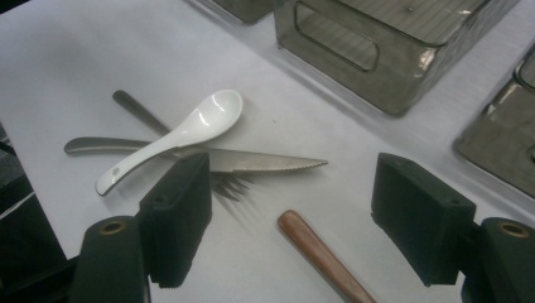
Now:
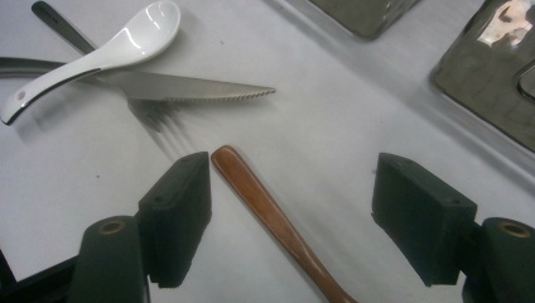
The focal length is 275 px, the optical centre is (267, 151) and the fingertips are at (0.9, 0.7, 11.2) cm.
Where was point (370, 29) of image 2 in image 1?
[397, 108]
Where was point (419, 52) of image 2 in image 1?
[441, 126]
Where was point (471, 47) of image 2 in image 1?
[485, 122]
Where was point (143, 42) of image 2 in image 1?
[212, 123]
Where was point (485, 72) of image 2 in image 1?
[500, 142]
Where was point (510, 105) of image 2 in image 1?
[526, 170]
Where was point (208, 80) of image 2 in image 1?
[269, 154]
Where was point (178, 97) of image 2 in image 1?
[246, 169]
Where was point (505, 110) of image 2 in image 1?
[522, 174]
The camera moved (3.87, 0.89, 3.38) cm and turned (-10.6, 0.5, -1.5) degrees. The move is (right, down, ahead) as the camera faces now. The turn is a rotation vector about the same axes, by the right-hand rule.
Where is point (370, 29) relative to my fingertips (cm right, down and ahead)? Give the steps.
Match in image 1: (397, 108)
Lens distortion: small
With the camera's turn undone = (397, 108) rotated by (10.6, -0.5, 1.5) degrees = (402, 58)
Parallax in x = 402 - 370 = 32 px
Pixels from centre = 402 - 267 = 135 px
Depth = (focal length * move right - pixels from centre * move ahead) / parallax = (275 * 3.87 - 135 * 3.38) / 32 = (1064.25 - 456.3) / 32 = 607.95 / 32 = 19.0 cm
Right of the camera = (x - centre x) * depth / focal length = (370 - 267) * 19.0 / 275 = 7.1 cm
Down from the camera = (y - centre y) * depth / focal length = (29 - 151) * 19.0 / 275 = -8.4 cm
From the fingertips = (right, down, depth) - fingertips = (7.1, -8.4, 19.0) - (0.9, 0.7, 11.2) = (6.2, -9.1, 7.8) cm
Between the fingers? no
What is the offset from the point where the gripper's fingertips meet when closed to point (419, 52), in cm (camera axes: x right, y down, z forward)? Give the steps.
Match in image 1: (441, 126)
Lens distortion: small
With the camera's turn undone = (441, 126) rotated by (10.6, -0.5, 1.5) degrees = (445, 78)
Parallax in x = 445 - 419 = 26 px
Pixels from centre = 445 - 267 = 178 px
Depth = (focal length * move right - pixels from centre * move ahead) / parallax = (275 * 3.87 - 178 * 3.38) / 26 = (1064.25 - 601.64) / 26 = 462.61 / 26 = 17.8 cm
Right of the camera = (x - centre x) * depth / focal length = (419 - 267) * 17.8 / 275 = 9.8 cm
Down from the camera = (y - centre y) * depth / focal length = (52 - 151) * 17.8 / 275 = -6.4 cm
From the fingertips = (right, down, depth) - fingertips = (9.8, -6.4, 17.8) - (0.9, 0.7, 11.2) = (8.9, -7.1, 6.6) cm
Between the fingers? no
